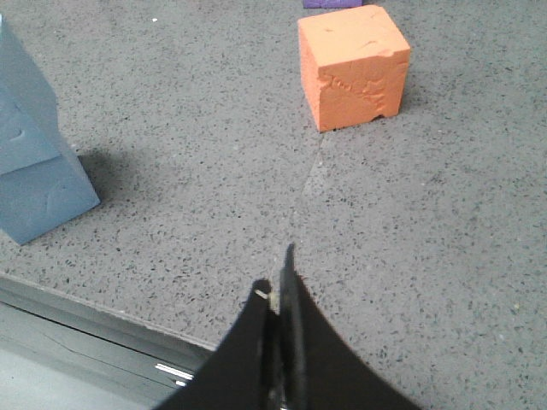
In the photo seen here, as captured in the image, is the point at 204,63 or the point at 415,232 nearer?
the point at 415,232

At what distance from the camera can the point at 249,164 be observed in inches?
12.19

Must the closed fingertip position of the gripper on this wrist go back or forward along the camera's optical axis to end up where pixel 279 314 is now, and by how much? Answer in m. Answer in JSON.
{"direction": "back", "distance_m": 0.020}

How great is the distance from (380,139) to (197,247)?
0.153 metres

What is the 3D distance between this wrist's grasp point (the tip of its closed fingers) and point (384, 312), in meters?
0.136

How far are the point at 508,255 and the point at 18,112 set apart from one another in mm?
287

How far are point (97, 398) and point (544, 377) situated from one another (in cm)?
98.2

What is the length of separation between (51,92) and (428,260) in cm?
26.6

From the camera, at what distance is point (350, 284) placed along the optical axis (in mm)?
246

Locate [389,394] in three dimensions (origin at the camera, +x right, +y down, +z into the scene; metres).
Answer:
(0.018, 0.030, 0.064)

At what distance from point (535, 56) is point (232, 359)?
0.380 meters

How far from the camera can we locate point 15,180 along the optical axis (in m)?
0.254

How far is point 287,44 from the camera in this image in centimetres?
39.4

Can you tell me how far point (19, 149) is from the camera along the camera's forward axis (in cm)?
24.2

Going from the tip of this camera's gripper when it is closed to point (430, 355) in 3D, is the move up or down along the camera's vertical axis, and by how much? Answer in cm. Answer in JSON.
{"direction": "down", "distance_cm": 5.1}

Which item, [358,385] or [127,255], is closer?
[358,385]

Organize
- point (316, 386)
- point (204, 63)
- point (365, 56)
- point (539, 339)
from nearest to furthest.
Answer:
1. point (316, 386)
2. point (539, 339)
3. point (365, 56)
4. point (204, 63)

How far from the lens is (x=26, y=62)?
0.254m

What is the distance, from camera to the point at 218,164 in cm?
31.3

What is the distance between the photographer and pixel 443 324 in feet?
0.744

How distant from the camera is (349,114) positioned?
1.019ft

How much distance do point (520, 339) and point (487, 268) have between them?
4.1cm

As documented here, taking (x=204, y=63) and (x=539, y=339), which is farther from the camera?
(x=204, y=63)

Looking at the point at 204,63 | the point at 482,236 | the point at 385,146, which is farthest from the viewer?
the point at 204,63

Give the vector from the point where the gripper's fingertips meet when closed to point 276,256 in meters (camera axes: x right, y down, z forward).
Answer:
(0.001, 0.006, 0.145)

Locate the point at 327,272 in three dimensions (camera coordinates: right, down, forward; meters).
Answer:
(0.034, 0.046, 0.251)

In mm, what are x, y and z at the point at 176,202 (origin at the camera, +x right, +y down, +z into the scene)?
(-66, 5, 296)
